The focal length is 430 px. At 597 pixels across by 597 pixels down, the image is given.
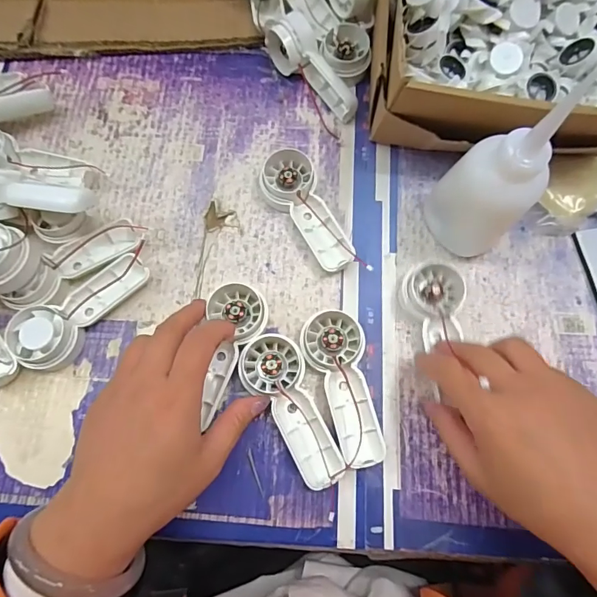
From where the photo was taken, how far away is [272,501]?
0.298 meters

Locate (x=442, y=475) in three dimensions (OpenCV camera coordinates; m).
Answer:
(0.103, 0.126, 0.305)

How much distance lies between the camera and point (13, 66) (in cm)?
41.1

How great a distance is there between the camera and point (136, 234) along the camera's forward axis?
358mm

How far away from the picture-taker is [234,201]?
0.366m

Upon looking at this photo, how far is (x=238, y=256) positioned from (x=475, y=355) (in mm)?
196

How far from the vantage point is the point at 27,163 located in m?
0.374

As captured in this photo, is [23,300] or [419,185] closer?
[23,300]

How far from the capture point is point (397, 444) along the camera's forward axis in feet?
1.023

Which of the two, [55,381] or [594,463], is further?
[55,381]

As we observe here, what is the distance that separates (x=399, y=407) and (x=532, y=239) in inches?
7.31

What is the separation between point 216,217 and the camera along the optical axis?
1.190 ft

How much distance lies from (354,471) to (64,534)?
181 millimetres

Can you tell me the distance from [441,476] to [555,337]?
14.3 centimetres

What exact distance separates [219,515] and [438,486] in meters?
0.155

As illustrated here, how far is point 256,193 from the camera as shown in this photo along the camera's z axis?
1.213 ft

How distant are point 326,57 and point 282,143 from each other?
3.36 inches

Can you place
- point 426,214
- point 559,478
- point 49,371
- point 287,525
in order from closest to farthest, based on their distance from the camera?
point 559,478, point 287,525, point 49,371, point 426,214

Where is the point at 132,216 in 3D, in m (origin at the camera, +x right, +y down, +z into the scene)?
(-0.143, -0.071, 0.365)

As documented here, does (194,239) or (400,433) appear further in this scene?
(194,239)

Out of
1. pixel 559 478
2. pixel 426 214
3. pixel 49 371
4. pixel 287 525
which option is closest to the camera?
pixel 559 478

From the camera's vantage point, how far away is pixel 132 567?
0.798 feet

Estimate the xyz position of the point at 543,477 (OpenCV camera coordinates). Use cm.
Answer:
(12.8, 9.4, 22.4)
